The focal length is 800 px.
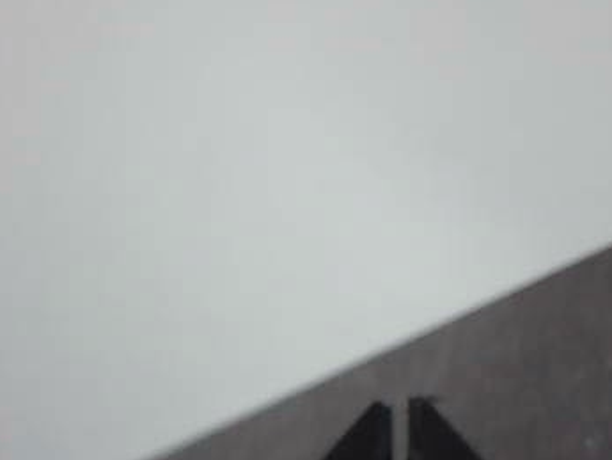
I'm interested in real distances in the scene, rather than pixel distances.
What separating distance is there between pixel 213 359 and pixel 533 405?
43.2 cm

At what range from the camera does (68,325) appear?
3.107 feet

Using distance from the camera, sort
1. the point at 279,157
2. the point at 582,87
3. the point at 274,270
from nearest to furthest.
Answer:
1. the point at 582,87
2. the point at 279,157
3. the point at 274,270

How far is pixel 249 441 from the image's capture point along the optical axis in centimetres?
85.2

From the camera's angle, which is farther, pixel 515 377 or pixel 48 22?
pixel 48 22

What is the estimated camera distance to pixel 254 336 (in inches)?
34.78

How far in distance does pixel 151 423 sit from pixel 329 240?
0.34 meters

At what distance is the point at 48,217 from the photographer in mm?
898

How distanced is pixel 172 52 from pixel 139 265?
0.24 meters

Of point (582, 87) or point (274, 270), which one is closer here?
point (582, 87)

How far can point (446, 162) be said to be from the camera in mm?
742

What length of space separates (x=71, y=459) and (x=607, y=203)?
2.327ft

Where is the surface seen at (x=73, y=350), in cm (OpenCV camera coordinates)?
(-26.4, 13.9, 95.9)

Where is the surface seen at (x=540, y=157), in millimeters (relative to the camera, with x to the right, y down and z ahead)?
(212, -66, 711)

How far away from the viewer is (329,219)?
801 millimetres

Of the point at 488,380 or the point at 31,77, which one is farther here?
the point at 31,77

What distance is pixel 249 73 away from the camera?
770mm

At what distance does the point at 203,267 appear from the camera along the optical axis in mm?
868

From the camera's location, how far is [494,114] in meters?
0.71

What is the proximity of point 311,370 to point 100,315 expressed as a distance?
0.808 ft

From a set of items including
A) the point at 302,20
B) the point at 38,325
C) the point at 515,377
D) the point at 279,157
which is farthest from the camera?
the point at 38,325

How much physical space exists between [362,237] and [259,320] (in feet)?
0.52

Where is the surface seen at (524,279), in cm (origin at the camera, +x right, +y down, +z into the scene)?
(21.1, 4.8, 76.1)
